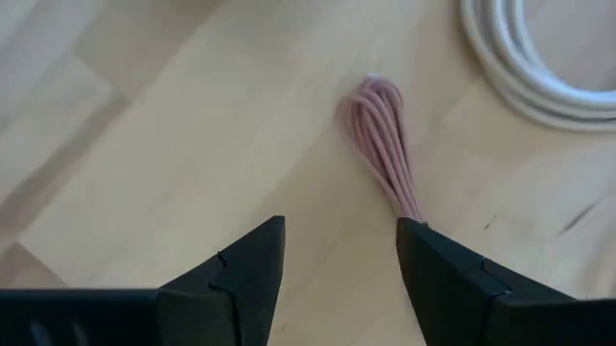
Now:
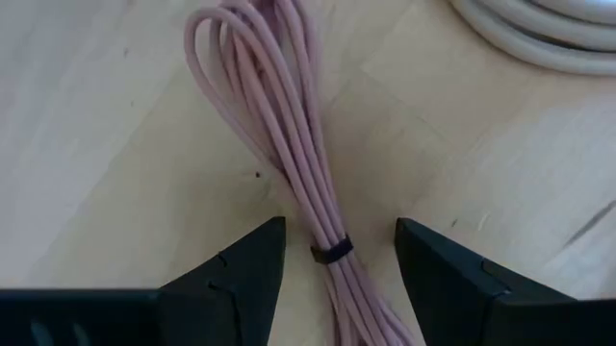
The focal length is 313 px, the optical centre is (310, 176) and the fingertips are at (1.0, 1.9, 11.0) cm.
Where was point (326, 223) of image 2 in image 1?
[413, 207]
